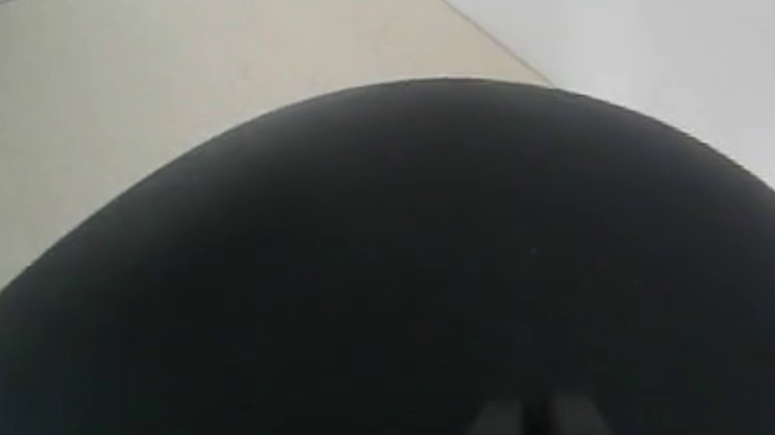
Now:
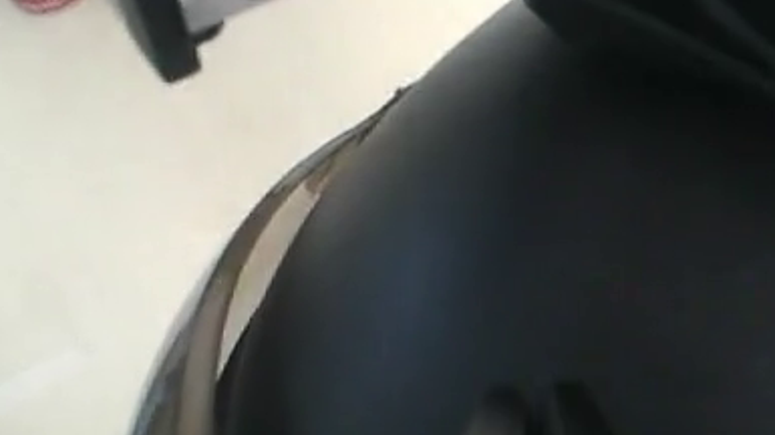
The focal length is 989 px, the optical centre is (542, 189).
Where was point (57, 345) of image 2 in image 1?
out of view
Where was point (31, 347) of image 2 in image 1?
out of view
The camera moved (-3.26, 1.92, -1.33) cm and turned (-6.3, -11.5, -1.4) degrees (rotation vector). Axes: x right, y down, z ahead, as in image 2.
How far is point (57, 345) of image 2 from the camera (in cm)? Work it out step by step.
In image 1: out of view, so can't triangulate
Estimated depth: about 58.1 cm
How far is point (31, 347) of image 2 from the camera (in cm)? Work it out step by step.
In image 1: out of view, so can't triangulate
Estimated depth: about 58.1 cm
